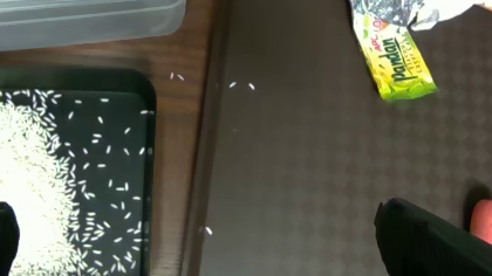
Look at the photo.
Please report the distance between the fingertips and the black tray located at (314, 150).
25.2 centimetres
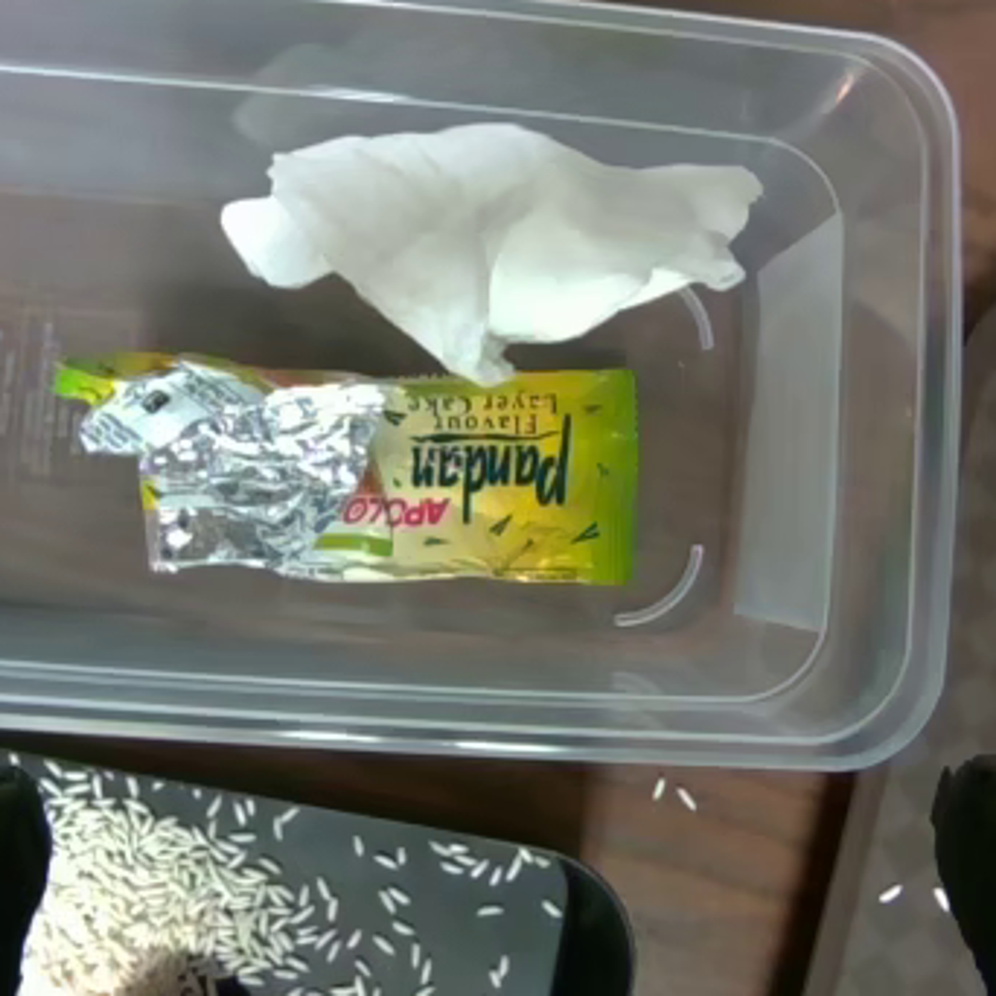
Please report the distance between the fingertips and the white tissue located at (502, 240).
13.9 centimetres
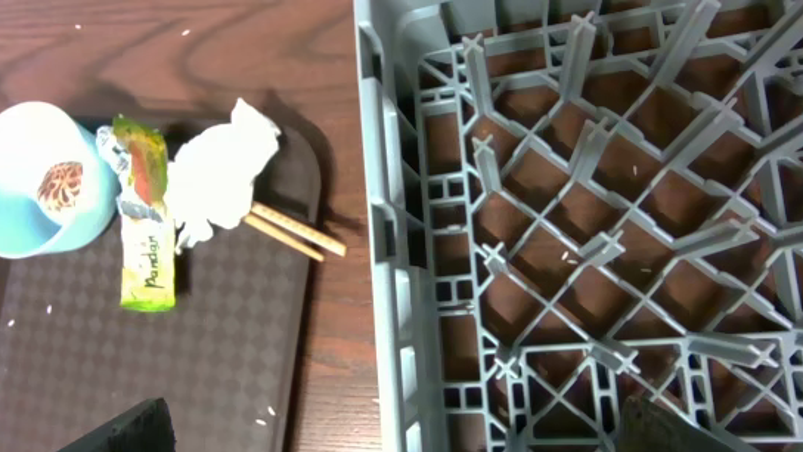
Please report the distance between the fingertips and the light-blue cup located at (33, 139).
43.4 centimetres
